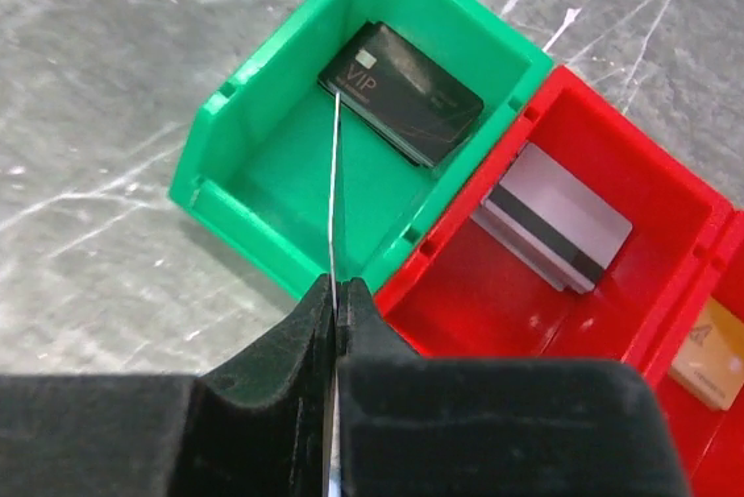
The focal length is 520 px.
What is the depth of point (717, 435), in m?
0.322
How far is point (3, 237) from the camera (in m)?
0.297
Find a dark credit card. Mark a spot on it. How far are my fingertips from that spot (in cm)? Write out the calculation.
Where the fingertips would meet: pixel (350, 281), depth ≈ 14.9 cm
Dark credit card: pixel (406, 95), depth ≈ 32.0 cm
Ahead = object depth − fingertip depth = 32.0 − 14.9 = 17.1 cm
Right of the fingertips ≈ 3.1 cm
Down from the fingertips ≈ -9.6 cm
Straight-line distance = √(ahead² + right² + down²) = √(17.1² + 3.1² + (-9.6)²) = 19.9 cm
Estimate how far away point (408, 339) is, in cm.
31.2
